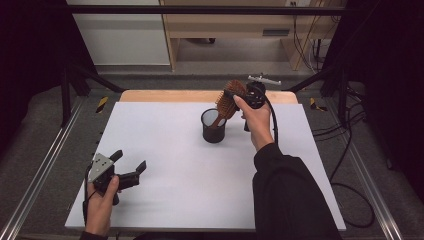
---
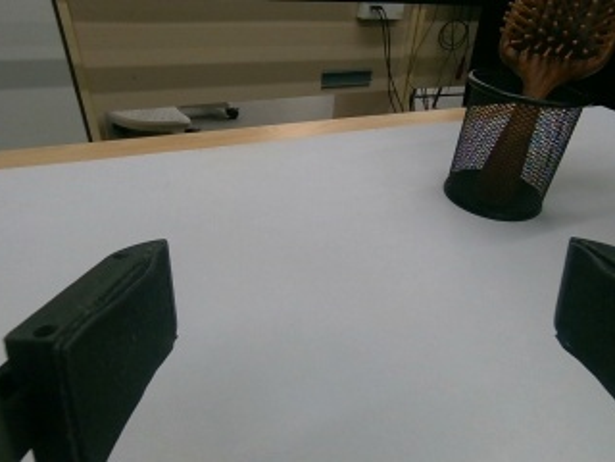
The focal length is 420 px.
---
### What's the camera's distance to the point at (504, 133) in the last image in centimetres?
29.8 cm

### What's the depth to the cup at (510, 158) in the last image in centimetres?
30.4 cm

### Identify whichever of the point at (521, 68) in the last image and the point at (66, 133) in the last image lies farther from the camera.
the point at (66, 133) in the last image

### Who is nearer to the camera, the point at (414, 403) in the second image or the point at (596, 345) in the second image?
the point at (596, 345) in the second image

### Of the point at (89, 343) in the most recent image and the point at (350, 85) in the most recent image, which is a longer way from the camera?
the point at (350, 85) in the most recent image

